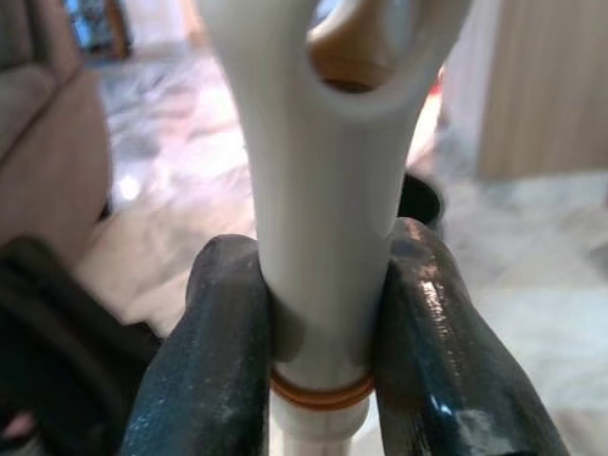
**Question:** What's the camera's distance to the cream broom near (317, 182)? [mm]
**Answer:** Roughly 65 mm.

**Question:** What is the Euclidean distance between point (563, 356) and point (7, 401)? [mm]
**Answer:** Roughly 1010 mm.

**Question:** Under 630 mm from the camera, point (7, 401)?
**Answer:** No.

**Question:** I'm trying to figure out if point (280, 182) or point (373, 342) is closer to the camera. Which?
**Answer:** Point (280, 182).

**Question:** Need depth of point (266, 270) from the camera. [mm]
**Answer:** Roughly 77 mm.

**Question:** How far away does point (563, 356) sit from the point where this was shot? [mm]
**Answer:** Roughly 986 mm.

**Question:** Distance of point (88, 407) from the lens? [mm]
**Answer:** Roughly 854 mm.

